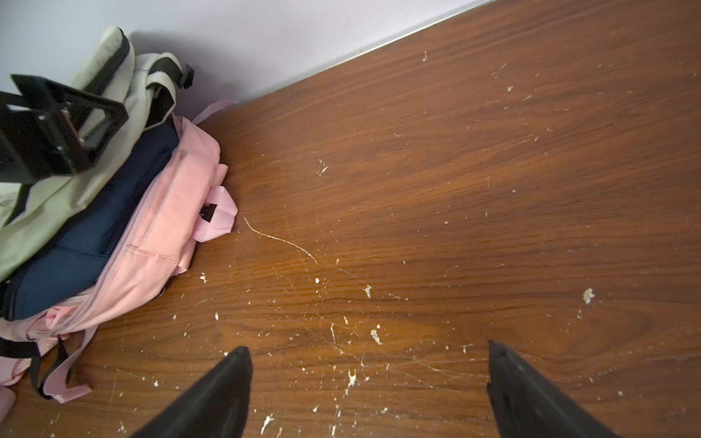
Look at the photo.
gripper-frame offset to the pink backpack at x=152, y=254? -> Left 261 millimeters, down 96 millimeters and forward 199 millimeters.
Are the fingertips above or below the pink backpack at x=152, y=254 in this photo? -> Below.
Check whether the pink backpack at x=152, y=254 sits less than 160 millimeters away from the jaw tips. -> No.
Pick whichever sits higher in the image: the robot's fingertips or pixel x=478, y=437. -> The robot's fingertips.
